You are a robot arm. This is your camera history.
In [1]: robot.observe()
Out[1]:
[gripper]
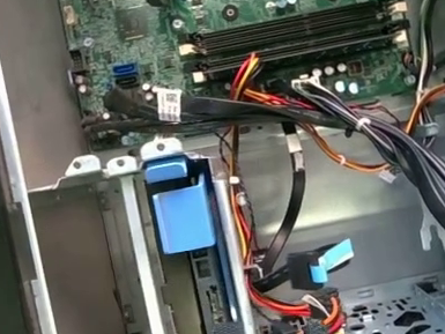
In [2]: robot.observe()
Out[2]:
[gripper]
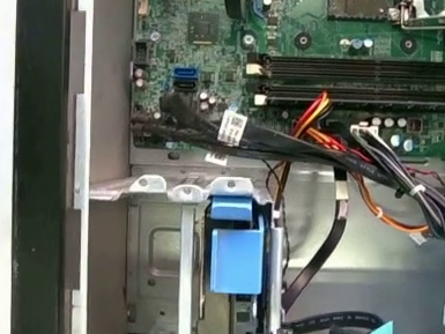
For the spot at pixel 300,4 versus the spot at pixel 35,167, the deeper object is the spot at pixel 300,4.
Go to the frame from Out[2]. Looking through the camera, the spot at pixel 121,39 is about 12.1 inches away.
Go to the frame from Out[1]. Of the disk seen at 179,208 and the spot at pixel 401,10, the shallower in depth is the disk seen at 179,208.
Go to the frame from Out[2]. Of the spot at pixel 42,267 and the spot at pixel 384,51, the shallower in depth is the spot at pixel 42,267.
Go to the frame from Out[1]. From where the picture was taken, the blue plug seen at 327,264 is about 6.8 inches away.
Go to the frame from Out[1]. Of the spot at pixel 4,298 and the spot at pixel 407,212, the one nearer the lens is the spot at pixel 4,298.
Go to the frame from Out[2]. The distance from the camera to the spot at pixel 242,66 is 12.8 inches.
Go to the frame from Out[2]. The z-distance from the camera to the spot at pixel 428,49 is 12.5 inches.
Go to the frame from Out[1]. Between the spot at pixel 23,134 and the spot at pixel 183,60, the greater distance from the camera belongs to the spot at pixel 183,60.
